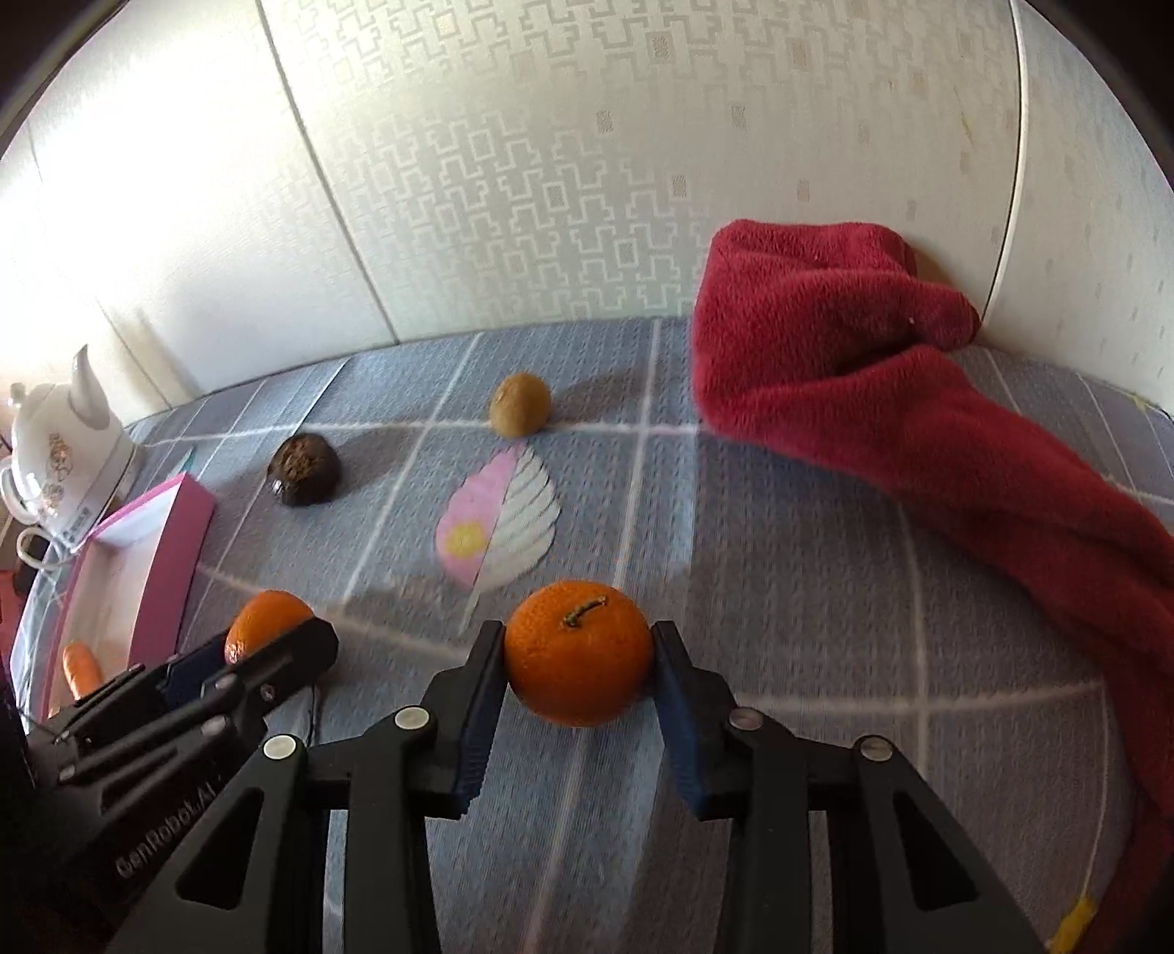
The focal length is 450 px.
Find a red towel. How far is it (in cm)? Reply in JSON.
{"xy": [821, 339], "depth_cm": 12.1}
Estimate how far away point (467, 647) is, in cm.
14.0
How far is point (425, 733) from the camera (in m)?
0.072
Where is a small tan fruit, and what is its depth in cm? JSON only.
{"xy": [519, 405], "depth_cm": 17.7}
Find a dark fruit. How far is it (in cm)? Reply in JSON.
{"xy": [303, 468], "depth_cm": 18.2}
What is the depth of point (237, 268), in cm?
22.7
